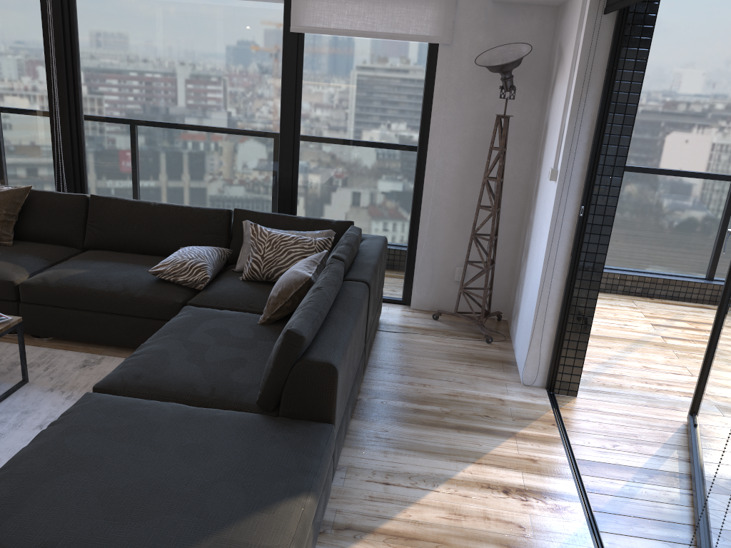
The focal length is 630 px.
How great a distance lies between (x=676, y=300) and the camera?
5310 mm

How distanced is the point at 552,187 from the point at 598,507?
5.21 ft

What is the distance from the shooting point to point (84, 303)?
3.48m

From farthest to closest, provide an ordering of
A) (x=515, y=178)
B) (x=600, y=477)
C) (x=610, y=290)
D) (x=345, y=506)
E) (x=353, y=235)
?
(x=610, y=290)
(x=515, y=178)
(x=353, y=235)
(x=600, y=477)
(x=345, y=506)

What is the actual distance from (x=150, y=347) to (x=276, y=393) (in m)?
0.76

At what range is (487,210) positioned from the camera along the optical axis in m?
3.99

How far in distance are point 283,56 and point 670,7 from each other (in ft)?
125

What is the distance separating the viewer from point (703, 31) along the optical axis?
34735 millimetres

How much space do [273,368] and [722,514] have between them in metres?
1.68

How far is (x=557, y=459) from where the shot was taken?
288 cm

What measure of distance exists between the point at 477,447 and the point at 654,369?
5.54 ft

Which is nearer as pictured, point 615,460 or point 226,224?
point 615,460

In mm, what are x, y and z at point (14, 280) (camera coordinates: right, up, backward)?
(-1952, 20, -3522)

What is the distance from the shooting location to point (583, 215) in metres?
3.23

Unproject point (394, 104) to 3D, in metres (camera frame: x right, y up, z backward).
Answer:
(0.19, 1.19, -4.21)

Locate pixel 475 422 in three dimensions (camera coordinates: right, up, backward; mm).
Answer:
(545, -688, -3129)

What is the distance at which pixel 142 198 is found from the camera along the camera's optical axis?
464 cm

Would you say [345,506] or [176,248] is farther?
[176,248]

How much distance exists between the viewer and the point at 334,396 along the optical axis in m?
2.36

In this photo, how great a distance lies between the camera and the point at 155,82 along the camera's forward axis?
4.36 m

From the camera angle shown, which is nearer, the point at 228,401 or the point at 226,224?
the point at 228,401

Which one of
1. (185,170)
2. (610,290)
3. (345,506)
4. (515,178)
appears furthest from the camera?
(610,290)

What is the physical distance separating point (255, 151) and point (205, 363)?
2.15 metres
